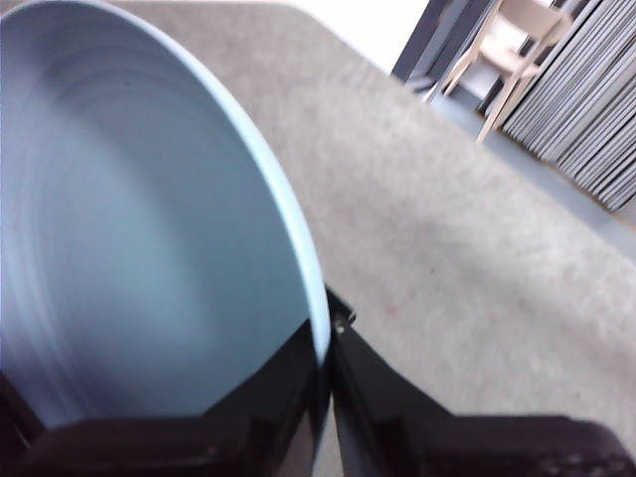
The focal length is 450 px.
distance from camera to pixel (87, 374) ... 0.19 m
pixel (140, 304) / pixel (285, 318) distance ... 0.07 m
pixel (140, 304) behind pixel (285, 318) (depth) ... 0.03 m
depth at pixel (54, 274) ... 0.19 m
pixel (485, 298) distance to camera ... 0.47 m
